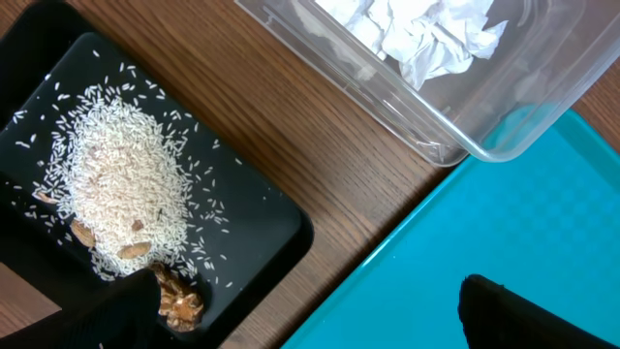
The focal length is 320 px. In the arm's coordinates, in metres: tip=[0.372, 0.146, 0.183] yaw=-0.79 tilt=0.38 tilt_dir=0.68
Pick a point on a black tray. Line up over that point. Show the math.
Black tray: pixel (46, 45)
Going straight down, the gripper lands at: (301, 196)
Offset right in the image ≈ -0.206 m
Offset up in the image ≈ 0.124 m
Image right, in the arm's axes = (cos(yaw), sin(yaw)) = (cos(-0.79), sin(-0.79)) = (0.704, -0.710)
Image up, in the arm's axes = (-sin(yaw), cos(yaw)) = (0.710, 0.704)
Move = offset right · image right + offset up · image up = -0.206 · (0.704, -0.710) + 0.124 · (0.710, 0.704) = (-0.057, 0.234) m
Goal = tip + move = (0.372, 0.146) + (-0.057, 0.234) = (0.315, 0.380) m
Distance to move = √((-0.057)² + 0.234²) = 0.241 m
Lined up before moving (within 0.02 m)? 0.241 ≥ 0.02, so no
